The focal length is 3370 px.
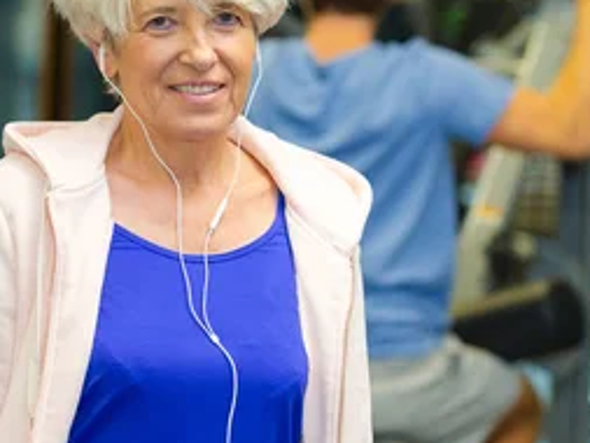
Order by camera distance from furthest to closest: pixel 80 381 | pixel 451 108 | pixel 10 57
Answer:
pixel 10 57, pixel 451 108, pixel 80 381

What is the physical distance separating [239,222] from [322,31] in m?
2.07

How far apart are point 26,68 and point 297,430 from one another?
783cm

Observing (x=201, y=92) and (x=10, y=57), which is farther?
(x=10, y=57)

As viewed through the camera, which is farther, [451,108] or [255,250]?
[451,108]

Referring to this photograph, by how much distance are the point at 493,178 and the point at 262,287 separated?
2835mm

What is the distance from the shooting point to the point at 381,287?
5.25 m

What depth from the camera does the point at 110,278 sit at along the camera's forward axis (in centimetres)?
320

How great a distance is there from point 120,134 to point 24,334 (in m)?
0.34

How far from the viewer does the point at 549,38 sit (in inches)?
229

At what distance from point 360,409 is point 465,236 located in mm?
2781

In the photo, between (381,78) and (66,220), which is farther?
(381,78)

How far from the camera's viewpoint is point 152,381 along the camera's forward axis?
10.3 ft

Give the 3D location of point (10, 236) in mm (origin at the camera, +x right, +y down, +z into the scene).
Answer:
(-267, 14, 3156)

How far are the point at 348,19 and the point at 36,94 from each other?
5.91m

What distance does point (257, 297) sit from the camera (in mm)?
3248

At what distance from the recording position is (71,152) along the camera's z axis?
3.26m

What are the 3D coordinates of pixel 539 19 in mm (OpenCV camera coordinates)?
(431, -355, 5947)

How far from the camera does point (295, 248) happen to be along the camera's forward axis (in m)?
3.30

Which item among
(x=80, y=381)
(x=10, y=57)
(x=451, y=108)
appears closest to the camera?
(x=80, y=381)

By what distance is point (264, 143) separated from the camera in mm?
3429

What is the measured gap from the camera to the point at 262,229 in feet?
11.0

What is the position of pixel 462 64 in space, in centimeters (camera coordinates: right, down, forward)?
(26, -25, 528)
